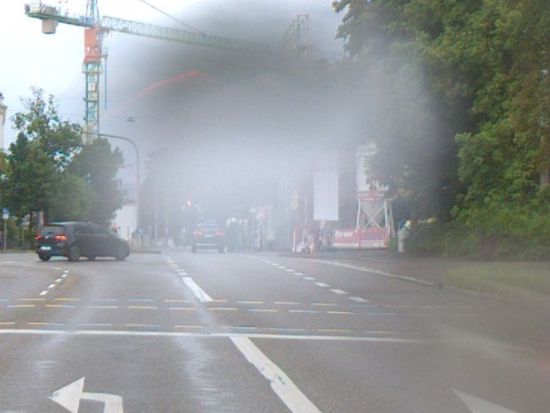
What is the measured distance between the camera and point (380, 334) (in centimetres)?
1897

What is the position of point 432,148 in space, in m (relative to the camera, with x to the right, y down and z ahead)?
(6.34, -2.24, 55.82)

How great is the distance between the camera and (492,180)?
170 ft

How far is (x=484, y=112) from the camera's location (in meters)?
55.8

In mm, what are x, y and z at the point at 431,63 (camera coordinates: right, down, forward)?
(6194, -5461, 54732)

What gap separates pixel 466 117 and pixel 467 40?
2983 mm

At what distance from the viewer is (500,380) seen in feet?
44.7

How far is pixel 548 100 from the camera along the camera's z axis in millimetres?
32064

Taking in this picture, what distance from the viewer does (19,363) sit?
552 inches

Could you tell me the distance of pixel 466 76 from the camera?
55.6 meters

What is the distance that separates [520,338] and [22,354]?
23.7 feet

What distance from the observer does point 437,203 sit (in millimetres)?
61317

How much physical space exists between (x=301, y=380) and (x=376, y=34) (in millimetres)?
49875

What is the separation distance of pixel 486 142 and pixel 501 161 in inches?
45.3

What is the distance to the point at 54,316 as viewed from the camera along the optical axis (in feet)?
67.3

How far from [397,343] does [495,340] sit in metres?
1.54

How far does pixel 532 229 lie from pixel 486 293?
20527mm

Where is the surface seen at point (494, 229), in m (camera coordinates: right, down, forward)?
(7.99, 0.82, 50.49)
